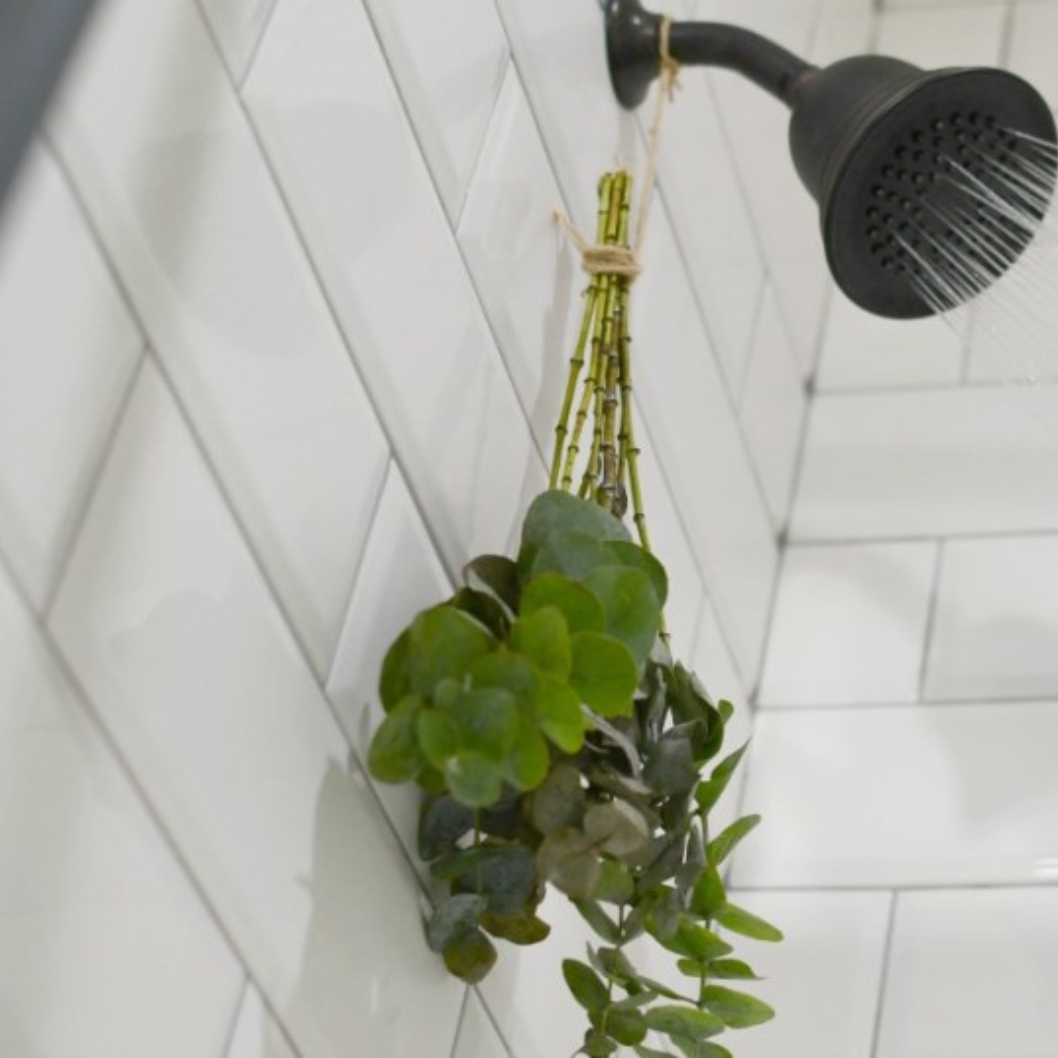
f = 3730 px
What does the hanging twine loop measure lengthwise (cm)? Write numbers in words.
twelve centimetres
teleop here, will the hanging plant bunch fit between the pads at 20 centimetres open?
yes
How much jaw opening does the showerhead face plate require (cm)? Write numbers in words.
nine centimetres
